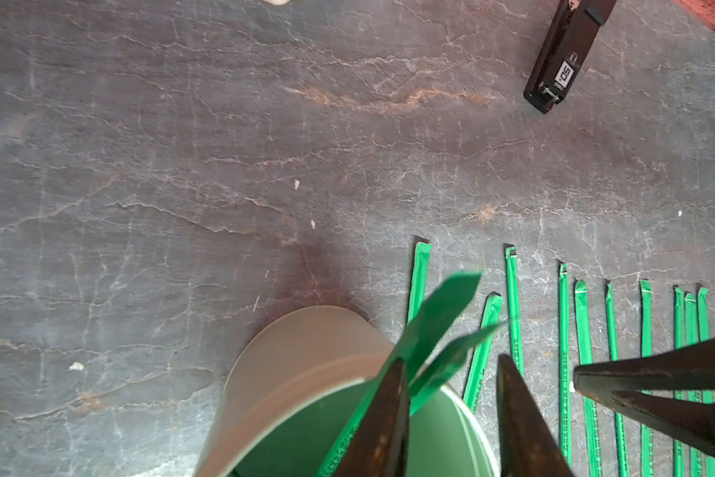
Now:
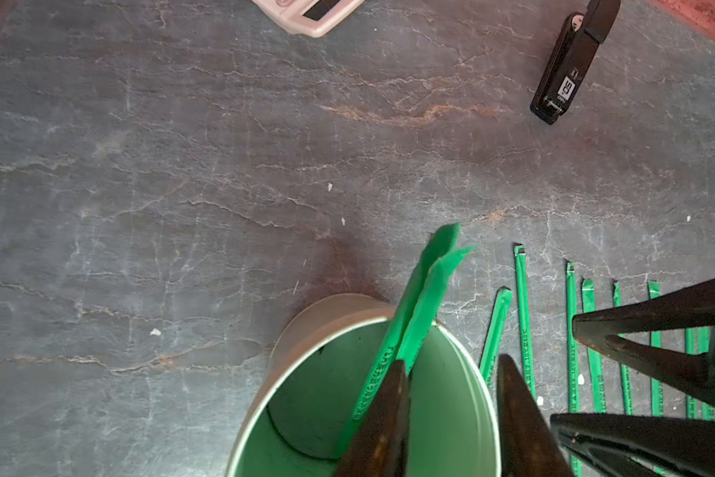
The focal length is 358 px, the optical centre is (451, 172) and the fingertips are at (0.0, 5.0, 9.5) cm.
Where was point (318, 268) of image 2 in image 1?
[283, 279]
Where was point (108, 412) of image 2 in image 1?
[13, 469]
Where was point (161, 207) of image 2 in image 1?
[81, 212]
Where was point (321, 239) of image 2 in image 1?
[286, 245]
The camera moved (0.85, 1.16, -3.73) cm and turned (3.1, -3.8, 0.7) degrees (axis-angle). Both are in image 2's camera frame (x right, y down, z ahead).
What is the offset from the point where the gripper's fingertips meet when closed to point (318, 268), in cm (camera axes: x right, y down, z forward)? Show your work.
Same point in image 1: (283, 279)
Lens distortion: small
With the camera's turn undone = (283, 279) rotated by (-3.1, 3.8, -0.7) degrees = (310, 299)
Disparity in y = 299 − 268 = 31 px
Pixels from centre = 299 − 172 = 127 px
Depth = (focal length × move down − pixels from centre × move ahead) ÷ disparity = (358 × 1.16 − 127 × (-3.73)) ÷ 31 = (415.28 − (-473.71)) ÷ 31 = 888.99 ÷ 31 = 28.7 cm
Right of the camera ≈ -10.7 cm
Down from the camera ≈ 7.2 cm
Offset = (right, down, depth) − fingertips = (-10.7, 7.2, 28.7) − (0.0, 5.0, 9.5) = (-10.7, 2.2, 19.2) cm
Between the fingers? no
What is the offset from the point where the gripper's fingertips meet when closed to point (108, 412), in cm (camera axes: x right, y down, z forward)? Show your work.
Same point in image 1: (13, 469)
Lens distortion: small
With the camera's turn undone = (13, 469) rotated by (-3.1, 3.8, -0.7) degrees = (54, 484)
Disparity in y = 484 − 412 = 72 px
Pixels from centre = 484 − 172 = 312 px
Depth = (focal length × move down − pixels from centre × move ahead) ÷ disparity = (358 × 1.16 − 312 × (-3.73)) ÷ 72 = (415.28 − (-1163.76)) ÷ 72 = 1579.04 ÷ 72 = 21.9 cm
Right of the camera ≈ -21.1 cm
Down from the camera ≈ 13.8 cm
Offset = (right, down, depth) − fingertips = (-21.1, 13.8, 21.9) − (0.0, 5.0, 9.5) = (-21.1, 8.8, 12.4) cm
Between the fingers? no
